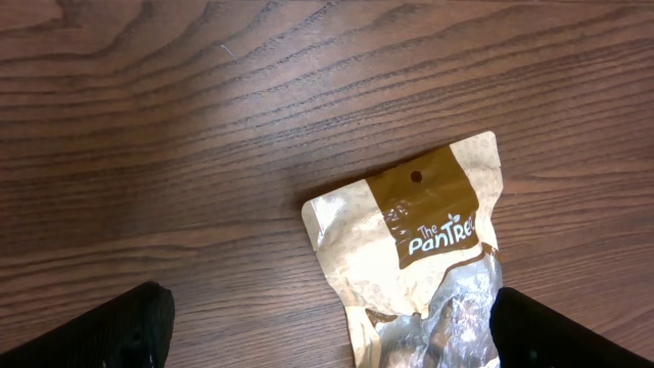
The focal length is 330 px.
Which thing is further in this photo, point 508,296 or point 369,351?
point 369,351

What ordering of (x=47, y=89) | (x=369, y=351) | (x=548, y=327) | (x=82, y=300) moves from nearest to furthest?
(x=548, y=327) < (x=47, y=89) < (x=82, y=300) < (x=369, y=351)

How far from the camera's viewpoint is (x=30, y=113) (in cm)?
16.0

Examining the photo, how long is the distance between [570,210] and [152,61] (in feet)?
1.070

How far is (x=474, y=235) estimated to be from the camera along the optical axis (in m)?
0.211

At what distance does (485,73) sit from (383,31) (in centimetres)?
8.0

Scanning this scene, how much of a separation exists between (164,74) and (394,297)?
18.5cm

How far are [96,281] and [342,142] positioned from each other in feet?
0.537

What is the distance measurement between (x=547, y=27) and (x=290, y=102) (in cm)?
18.9

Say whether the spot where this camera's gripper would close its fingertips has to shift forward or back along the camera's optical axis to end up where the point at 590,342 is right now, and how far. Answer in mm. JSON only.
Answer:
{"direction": "back", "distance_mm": 32}

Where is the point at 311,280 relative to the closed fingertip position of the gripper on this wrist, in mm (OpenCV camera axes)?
(-11, 31, 130)

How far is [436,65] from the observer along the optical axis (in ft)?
0.700

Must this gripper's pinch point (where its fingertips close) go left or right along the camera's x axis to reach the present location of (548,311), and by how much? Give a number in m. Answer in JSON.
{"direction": "right", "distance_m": 0.053}

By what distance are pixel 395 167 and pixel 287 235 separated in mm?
81

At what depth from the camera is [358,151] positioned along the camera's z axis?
0.212m

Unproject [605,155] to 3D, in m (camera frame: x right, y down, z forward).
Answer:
(0.232, -0.024, 0.275)

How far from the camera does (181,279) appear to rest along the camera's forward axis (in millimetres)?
200

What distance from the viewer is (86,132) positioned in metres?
0.168

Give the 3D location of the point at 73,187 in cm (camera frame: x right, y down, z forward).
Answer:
(-13.4, 0.2, 17.2)

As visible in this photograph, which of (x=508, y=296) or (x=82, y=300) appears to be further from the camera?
(x=82, y=300)

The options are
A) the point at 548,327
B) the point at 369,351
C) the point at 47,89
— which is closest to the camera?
the point at 548,327

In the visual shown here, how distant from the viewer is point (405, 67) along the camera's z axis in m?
0.208

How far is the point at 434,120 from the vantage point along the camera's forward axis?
8.75 inches

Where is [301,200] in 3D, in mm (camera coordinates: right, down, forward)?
(-16, 10, 209)

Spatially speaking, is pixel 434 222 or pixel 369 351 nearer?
pixel 434 222

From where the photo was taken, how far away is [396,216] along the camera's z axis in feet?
0.632

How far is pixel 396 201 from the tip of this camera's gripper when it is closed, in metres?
0.111
